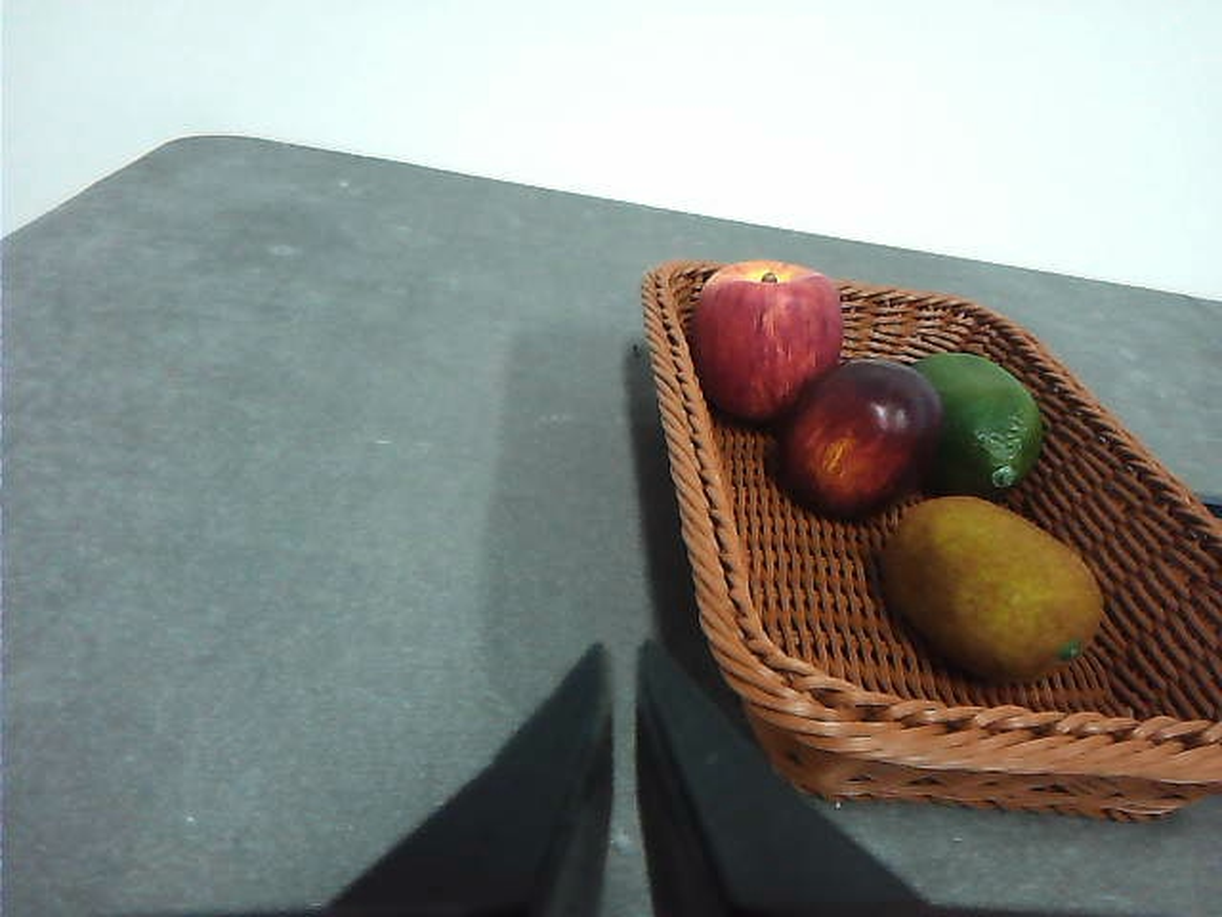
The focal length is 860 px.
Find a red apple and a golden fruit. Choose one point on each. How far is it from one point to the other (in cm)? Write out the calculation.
Red apple: pixel (764, 339), depth ~ 36.7 cm
Golden fruit: pixel (991, 587), depth ~ 26.7 cm
Gap across the image ~ 10.5 cm
Depth gap = 36.7 - 26.7 = 10.0 cm
Straight-line distance = sqrt(gap across the image**2 + depth gap**2) = sqrt(10.5**2 + 10.0**2) = 14.5 cm
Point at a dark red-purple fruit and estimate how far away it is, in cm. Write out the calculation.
Position in the image: (860, 432)
Opposite edges: (781, 475), (938, 396)
Size in pixels = sqrt((938 - 781)**2 + (475 - 396)**2) = 176 px
Real size ~ 6.8 cm
Depth = focal length * real size / size in pixels = 860 * 6.8 / 176 = 33.2 cm
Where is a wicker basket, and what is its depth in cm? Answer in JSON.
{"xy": [898, 717], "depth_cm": 20.1}
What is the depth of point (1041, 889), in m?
0.239
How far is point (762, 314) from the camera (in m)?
0.367
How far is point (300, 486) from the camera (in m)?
0.327
